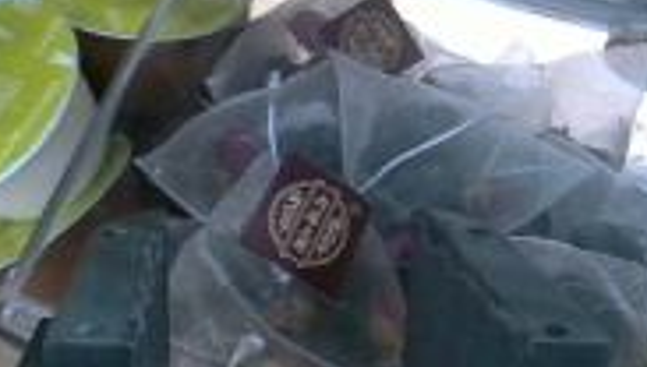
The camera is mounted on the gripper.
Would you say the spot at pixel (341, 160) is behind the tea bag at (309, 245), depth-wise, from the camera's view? Yes
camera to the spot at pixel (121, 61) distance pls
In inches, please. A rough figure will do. 6 inches
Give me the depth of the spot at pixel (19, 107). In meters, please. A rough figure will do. 0.16 meters
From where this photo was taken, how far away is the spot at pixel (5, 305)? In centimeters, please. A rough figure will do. 14 centimeters
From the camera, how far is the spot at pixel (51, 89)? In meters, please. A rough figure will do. 0.16 meters
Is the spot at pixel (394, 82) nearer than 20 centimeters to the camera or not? Yes
